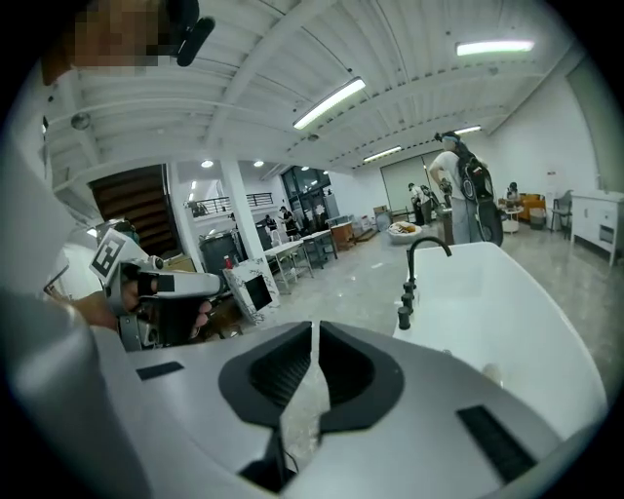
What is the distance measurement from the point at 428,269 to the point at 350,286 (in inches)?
47.64

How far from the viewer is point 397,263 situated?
2.389 m

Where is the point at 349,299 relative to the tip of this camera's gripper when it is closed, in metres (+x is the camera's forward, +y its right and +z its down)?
(1.705, 0.440, 0.579)

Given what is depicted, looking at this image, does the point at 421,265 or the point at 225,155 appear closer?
the point at 421,265

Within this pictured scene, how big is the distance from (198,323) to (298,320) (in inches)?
67.24

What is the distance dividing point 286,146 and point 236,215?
200.8 cm

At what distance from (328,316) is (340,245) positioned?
3125 mm

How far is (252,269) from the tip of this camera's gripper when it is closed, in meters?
1.913

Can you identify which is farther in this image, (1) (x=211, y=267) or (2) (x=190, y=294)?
(1) (x=211, y=267)

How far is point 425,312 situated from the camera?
1013 mm

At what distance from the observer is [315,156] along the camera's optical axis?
12.754 feet

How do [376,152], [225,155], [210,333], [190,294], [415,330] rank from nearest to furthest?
[190,294] → [415,330] → [210,333] → [225,155] → [376,152]

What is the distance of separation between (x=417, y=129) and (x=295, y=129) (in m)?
3.388

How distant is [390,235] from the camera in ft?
11.507

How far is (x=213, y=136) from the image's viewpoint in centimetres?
155.6

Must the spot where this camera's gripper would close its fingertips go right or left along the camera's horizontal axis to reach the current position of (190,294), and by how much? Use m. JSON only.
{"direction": "left", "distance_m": 0.136}

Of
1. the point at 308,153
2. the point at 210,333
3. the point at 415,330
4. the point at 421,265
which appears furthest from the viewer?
the point at 308,153

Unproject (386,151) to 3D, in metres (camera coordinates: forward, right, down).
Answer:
(3.707, 2.132, -2.973)

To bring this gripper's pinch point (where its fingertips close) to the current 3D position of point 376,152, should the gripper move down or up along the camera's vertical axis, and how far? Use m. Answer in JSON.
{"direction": "up", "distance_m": 3.407}

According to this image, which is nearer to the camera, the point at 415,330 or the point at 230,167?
the point at 415,330

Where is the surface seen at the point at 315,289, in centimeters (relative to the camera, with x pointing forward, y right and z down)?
(238.5, -0.3, 65.4)

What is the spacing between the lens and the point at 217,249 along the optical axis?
7.082ft

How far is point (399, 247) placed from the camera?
317.0 centimetres

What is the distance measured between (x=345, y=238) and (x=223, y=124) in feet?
12.830

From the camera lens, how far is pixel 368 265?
8.922 ft

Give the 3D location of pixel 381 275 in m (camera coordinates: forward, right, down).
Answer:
(2.165, 1.025, 0.389)

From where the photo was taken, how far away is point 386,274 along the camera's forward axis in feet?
7.059
